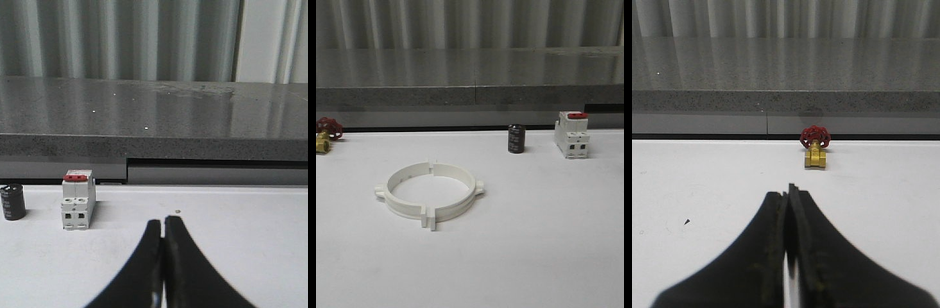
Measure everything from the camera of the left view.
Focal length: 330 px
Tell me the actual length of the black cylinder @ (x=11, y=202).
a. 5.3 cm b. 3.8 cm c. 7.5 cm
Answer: a. 5.3 cm
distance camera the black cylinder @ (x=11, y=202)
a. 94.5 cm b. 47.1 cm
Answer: b. 47.1 cm
